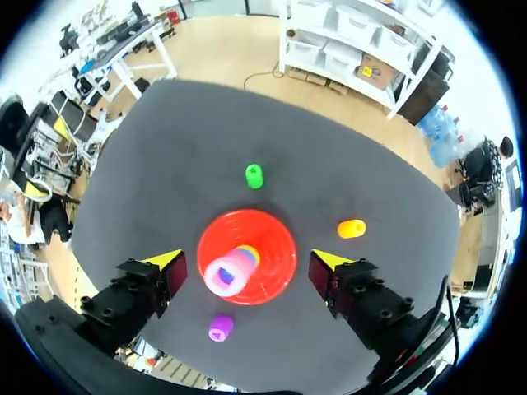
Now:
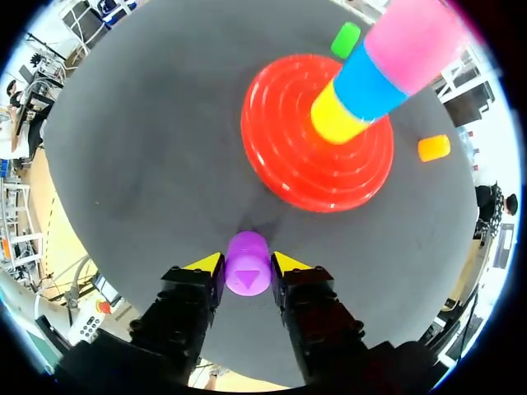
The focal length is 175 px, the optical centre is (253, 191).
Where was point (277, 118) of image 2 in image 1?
hidden
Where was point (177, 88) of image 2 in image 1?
[163, 246]
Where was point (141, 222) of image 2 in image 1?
[169, 316]
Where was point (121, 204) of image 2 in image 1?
hidden
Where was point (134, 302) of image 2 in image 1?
[174, 354]
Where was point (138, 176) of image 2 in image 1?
hidden
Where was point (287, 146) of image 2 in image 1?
hidden
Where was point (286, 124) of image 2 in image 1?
hidden
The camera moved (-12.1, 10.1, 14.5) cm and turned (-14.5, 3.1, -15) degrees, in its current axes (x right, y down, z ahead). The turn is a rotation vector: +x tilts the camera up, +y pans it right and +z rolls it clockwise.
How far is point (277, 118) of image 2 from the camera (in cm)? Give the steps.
Same point in image 1: hidden, so can't triangulate
Depth by eye ≈ 13.9 cm
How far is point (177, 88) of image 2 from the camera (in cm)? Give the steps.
Same point in image 1: (163, 246)
Lens distortion: too large to triangulate
Depth by eye ≈ 16.2 cm
